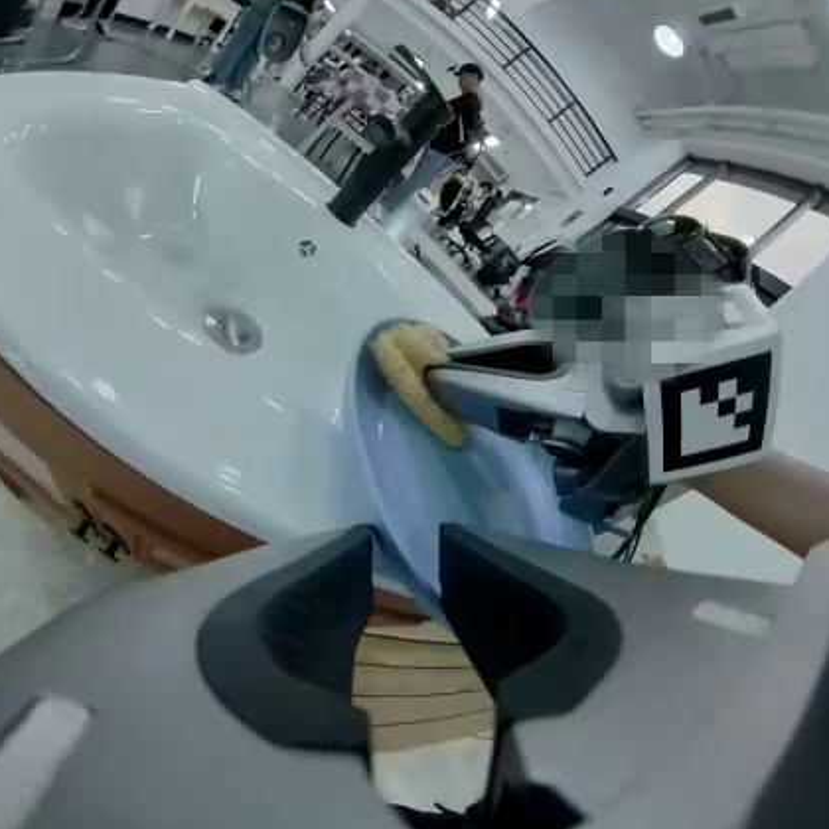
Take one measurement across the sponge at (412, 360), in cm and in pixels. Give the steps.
Actual size ≈ 6.5 cm
Edge pixels: (404, 322), (427, 426)
Size in pixels = √((427 − 404)² + (426 − 322)²) = 107 px
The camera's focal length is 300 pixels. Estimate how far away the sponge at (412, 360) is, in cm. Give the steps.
Depth = focal length × actual size ÷ size in pixels = 300 × 6.5 ÷ 107 = 18.2 cm
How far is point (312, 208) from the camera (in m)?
0.300
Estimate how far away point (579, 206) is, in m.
4.110
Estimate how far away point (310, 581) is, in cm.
6.4
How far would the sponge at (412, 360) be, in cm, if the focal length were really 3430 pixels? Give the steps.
Depth = focal length × actual size ÷ size in pixels = 3430 × 6.5 ÷ 107 = 208.4 cm
